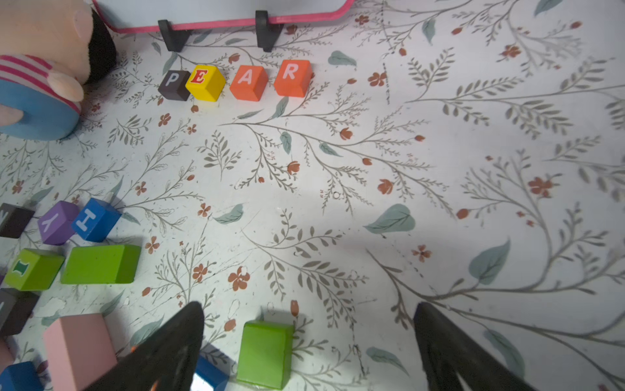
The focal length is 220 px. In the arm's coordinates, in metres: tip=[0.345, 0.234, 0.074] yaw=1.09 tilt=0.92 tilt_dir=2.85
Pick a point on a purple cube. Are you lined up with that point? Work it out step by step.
Purple cube: pixel (55, 228)
Going straight down, the gripper lands at: (331, 312)
Error right in the image ≈ -0.263 m
Error up in the image ≈ 0.063 m
Image right, in the arm's axes = (cos(yaw), sin(yaw)) = (cos(1.09), sin(1.09)) = (0.462, 0.887)
Image up, in the arm's axes = (-sin(yaw), cos(yaw)) = (-0.887, 0.462)
Move = error right × image right + error up × image up = -0.263 × (0.462, 0.887) + 0.063 × (-0.887, 0.462) = (-0.177, -0.204) m
Goal = tip + move = (0.345, 0.234) + (-0.177, -0.204) = (0.168, 0.030) m
Length of the move = √((-0.177)² + (-0.204)²) = 0.270 m
Lined up (within 0.02 m)? 0.270 ≥ 0.02, so no
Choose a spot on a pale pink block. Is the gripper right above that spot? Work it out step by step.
Pale pink block: pixel (76, 340)
Going straight down, the gripper lands at: (331, 312)
Error right in the image ≈ -0.181 m
Error up in the image ≈ -0.019 m
Image right, in the arm's axes = (cos(yaw), sin(yaw)) = (cos(1.09), sin(1.09)) = (0.462, 0.887)
Image up, in the arm's axes = (-sin(yaw), cos(yaw)) = (-0.887, 0.462)
Move = error right × image right + error up × image up = -0.181 × (0.462, 0.887) + (-0.019) × (-0.887, 0.462) = (-0.067, -0.169) m
Goal = tip + move = (0.345, 0.234) + (-0.067, -0.169) = (0.278, 0.065) m
Length of the move = √((-0.067)² + (-0.169)²) = 0.182 m
Lined up (within 0.02 m)? 0.182 ≥ 0.02, so no
